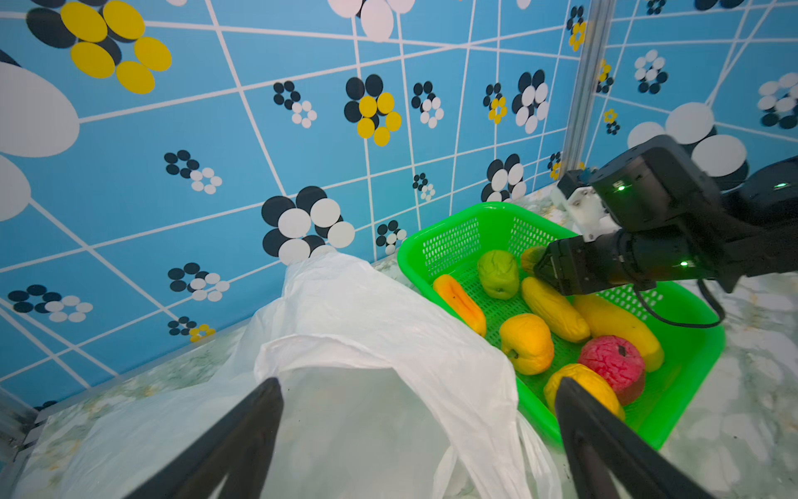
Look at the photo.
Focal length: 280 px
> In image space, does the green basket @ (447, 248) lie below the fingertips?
No.
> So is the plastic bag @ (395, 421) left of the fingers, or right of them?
That's left.
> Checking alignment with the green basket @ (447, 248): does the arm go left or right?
Right, as far as I can tell.
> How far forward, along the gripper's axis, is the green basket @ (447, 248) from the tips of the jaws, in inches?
15.6 in in the pointing direction.
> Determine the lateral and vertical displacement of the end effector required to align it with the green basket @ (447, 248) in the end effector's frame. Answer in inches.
You'd move 2.6 in to the right and 6.9 in down.
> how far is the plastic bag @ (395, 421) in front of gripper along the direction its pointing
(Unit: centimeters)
The plastic bag @ (395, 421) is 15.2 cm ahead.
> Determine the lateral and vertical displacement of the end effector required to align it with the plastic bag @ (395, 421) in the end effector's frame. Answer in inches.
The in-plane displacement from the gripper axis to the plastic bag @ (395, 421) amounts to 0.9 in to the left and 10.6 in down.
